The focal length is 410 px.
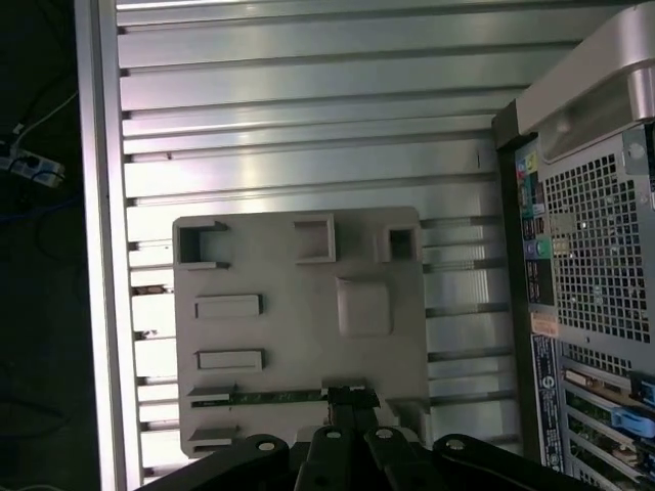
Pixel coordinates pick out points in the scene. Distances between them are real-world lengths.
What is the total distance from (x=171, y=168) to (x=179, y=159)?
0.036ft

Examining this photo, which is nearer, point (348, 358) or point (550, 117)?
point (550, 117)

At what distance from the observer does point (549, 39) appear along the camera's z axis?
37.1cm

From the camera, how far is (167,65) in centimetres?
36.8

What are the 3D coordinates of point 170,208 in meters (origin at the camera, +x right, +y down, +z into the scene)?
(-0.139, -0.039, 0.361)

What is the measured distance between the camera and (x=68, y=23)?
120.6 cm

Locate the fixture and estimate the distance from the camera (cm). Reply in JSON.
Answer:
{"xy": [298, 312], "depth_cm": 35.2}

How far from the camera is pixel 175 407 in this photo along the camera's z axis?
0.354 metres

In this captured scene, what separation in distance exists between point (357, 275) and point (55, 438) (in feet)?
4.073

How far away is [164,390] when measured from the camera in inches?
13.99

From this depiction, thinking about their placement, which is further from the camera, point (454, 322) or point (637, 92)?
point (454, 322)

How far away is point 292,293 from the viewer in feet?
1.156

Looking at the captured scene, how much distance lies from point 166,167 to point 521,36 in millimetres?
348

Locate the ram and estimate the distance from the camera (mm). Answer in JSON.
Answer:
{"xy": [276, 397], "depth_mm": 339}

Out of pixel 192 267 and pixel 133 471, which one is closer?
pixel 192 267

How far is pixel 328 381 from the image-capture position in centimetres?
35.0

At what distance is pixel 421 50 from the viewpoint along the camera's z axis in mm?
372

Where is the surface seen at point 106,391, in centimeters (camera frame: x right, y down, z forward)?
(-19.2, 12.3, 35.3)

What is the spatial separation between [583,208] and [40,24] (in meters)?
1.536
